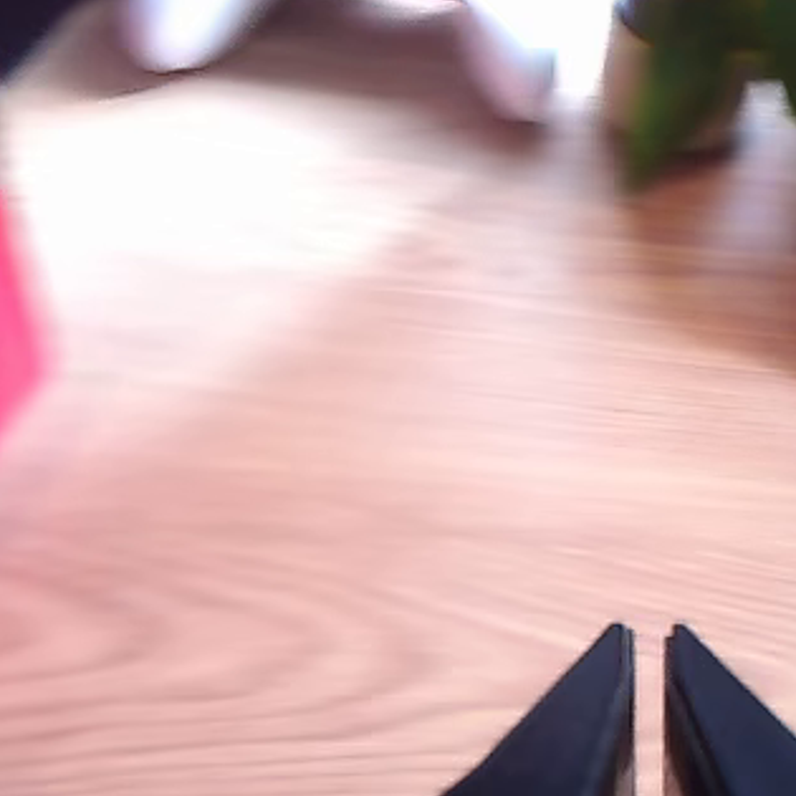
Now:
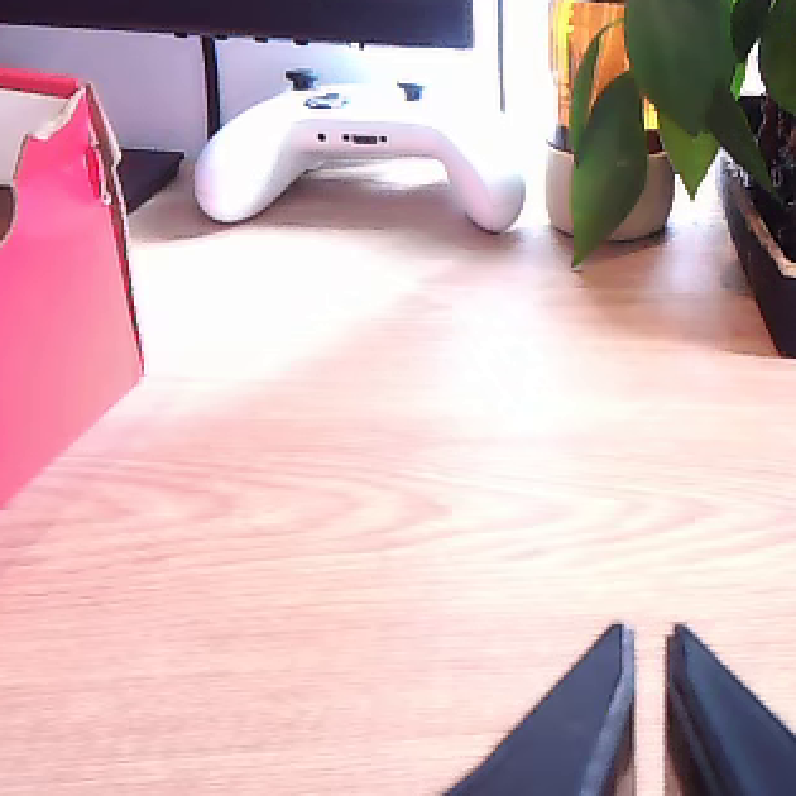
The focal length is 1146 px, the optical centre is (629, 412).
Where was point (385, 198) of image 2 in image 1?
[385, 35]
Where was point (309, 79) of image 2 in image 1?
out of view
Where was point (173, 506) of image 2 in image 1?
[83, 632]
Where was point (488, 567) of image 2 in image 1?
hidden
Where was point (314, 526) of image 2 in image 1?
[264, 684]
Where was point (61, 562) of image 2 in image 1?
out of view
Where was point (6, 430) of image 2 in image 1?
out of view
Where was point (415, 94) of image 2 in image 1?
out of view
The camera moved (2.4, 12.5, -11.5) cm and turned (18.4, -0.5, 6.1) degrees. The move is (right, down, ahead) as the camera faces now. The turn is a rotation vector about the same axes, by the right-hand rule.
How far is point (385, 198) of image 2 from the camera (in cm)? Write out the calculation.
Match in image 1: (385, 35)
Lens distortion: small
Without the rotation = (385, 35) rotated by (-18.4, 0.5, -6.1) degrees = (389, 441)
Disparity in y = 441 - 198 = 243 px
Pixels from centre = 441 - 412 = 29 px
Depth = (focal length × move down - pixels from centre × move ahead) / disparity = (1146 × 12.5 - 29 × (-11.5)) / 243 = (14325 - (-333.5)) / 243 = 14658.5 / 243 = 60.3 cm
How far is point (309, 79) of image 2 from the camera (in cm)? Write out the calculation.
Match in image 1: out of view, so can't triangulate
Estimated depth ≈ 59.1 cm
